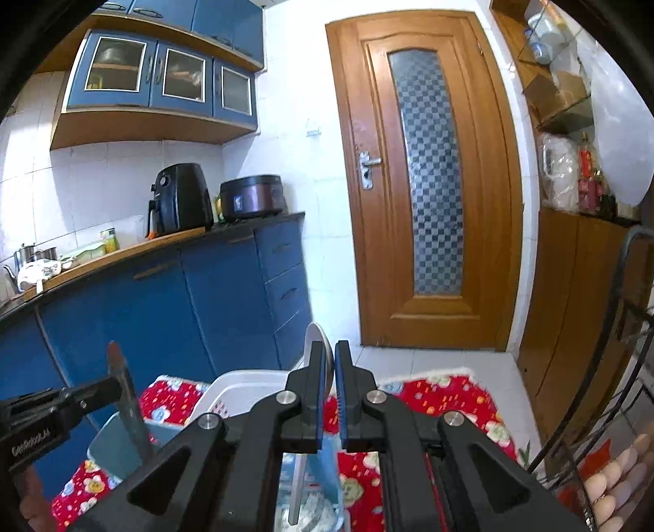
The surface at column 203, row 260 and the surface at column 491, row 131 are 52 inches apart.
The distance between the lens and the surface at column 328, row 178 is 49 inches.
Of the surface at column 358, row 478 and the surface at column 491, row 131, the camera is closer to the surface at column 358, row 478.
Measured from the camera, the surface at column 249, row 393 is 11 inches away.
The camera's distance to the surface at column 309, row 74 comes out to 43 inches.
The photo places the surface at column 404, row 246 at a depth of 46 inches.
